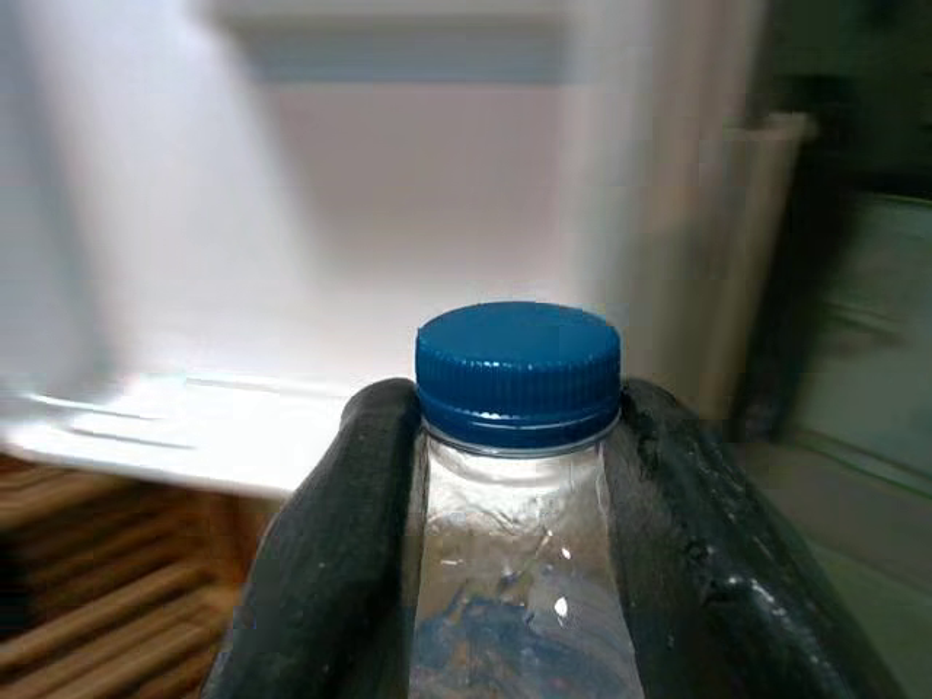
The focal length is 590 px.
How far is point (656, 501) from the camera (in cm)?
6.9
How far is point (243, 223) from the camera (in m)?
0.290
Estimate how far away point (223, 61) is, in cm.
26.1
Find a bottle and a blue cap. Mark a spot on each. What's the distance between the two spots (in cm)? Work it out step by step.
Bottle: pixel (516, 408), depth ~ 7.4 cm
Blue cap: pixel (516, 374), depth ~ 7.3 cm
Gap across the image ~ 0.4 cm
Depth gap = 7.4 - 7.3 = 0.1 cm
Distance = sqrt(gap across the image**2 + depth gap**2) = sqrt(0.4**2 + 0.1**2) = 0.4 cm
